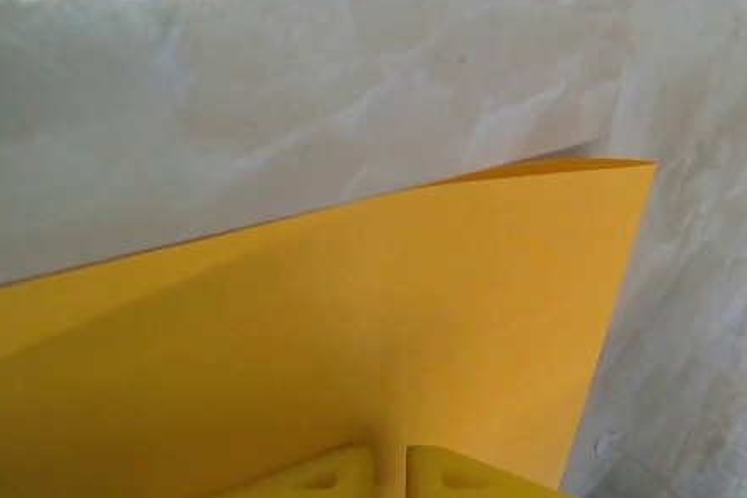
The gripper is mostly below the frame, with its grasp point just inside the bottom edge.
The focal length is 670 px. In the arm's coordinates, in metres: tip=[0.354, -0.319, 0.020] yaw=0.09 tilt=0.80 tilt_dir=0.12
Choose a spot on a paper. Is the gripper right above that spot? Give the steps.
Paper: at (65, 406)
Spot straight below the gripper: (384, 474)
Gap right in the picture ≈ -0.037 m
Gap up in the picture ≈ 0.031 m
Picture right, in the arm's axes = (cos(yaw), sin(yaw)) = (cos(0.09), sin(0.09)) = (0.996, 0.090)
Picture up, in the arm's axes = (-sin(yaw), cos(yaw)) = (-0.090, 0.996)
Move = gap right × picture right + gap up × picture up = -0.037 × (0.996, 0.090) + 0.031 × (-0.090, 0.996) = (-0.040, 0.028) m
New position = tip + move = (0.354, -0.319) + (-0.040, 0.028) = (0.314, -0.291) m
Distance to move = √((-0.040)² + 0.028²) = 0.049 m
Lined up (within 0.02 m)? 0.049 ≥ 0.02, so no
